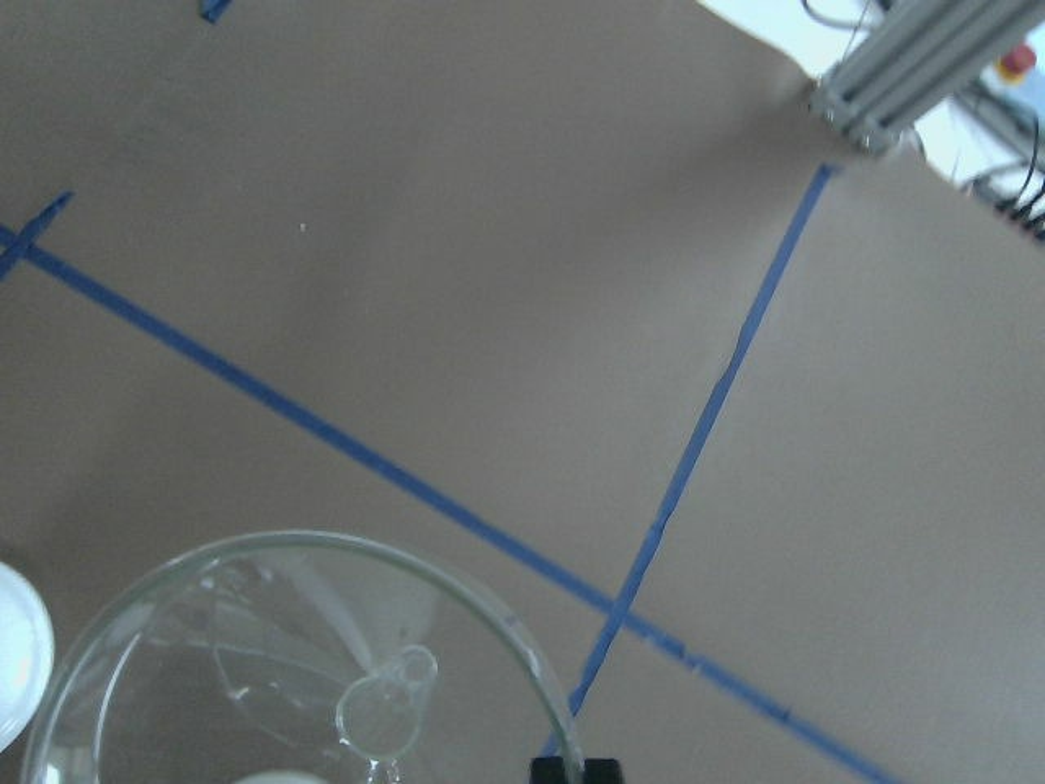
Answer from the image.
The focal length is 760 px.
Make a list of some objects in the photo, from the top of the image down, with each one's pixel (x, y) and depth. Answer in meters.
blue tape: [15, 245], 0.415 m
white plate: [26, 645], 0.377 m

